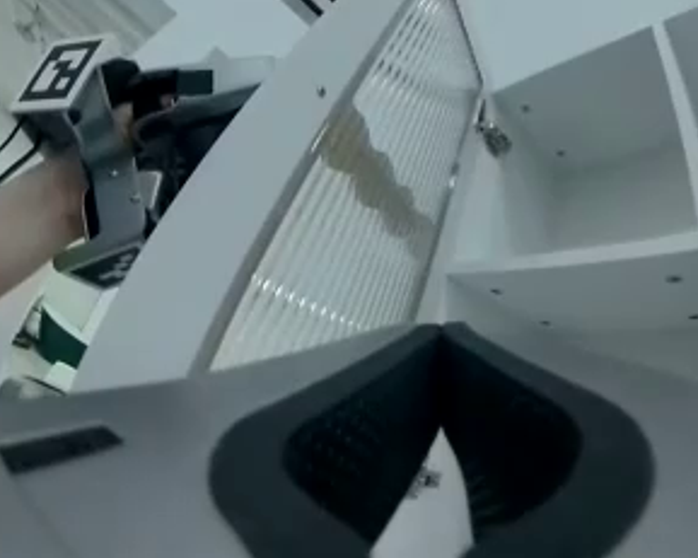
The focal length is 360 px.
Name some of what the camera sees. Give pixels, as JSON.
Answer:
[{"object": "door", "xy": [358, 170]}]

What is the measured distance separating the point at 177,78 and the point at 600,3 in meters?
1.15

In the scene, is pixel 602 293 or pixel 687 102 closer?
pixel 687 102

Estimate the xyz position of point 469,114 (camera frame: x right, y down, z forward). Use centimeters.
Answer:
(16.3, -22.0, 44.3)

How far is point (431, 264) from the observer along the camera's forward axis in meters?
0.40

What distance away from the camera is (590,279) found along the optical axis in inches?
12.15

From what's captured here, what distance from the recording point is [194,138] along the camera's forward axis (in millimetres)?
218

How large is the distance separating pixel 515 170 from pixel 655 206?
0.23 metres

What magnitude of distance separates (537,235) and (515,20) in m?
1.05

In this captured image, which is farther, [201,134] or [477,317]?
[477,317]

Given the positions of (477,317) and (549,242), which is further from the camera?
(549,242)

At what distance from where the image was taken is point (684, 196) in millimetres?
391

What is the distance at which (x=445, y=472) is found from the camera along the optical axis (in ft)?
1.33

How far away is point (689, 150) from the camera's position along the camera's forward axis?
21.3 cm

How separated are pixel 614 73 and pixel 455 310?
1.318 feet

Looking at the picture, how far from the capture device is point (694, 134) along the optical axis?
21.1cm

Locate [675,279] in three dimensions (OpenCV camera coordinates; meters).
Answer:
(0.285, 0.023, 0.256)

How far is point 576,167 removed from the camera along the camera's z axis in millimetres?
569
